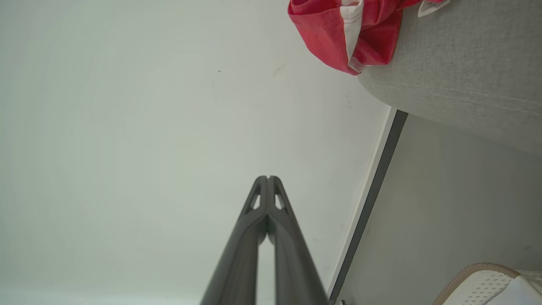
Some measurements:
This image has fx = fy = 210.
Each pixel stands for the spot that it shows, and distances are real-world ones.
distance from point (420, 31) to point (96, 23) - 27.5 inches
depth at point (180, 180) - 27.7 inches
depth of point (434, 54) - 7.2 inches
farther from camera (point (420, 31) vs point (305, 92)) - Point (305, 92)
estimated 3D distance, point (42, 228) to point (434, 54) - 47.5 inches
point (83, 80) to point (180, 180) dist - 15.2 inches
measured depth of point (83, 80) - 21.6 inches
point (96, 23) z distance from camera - 19.4 inches
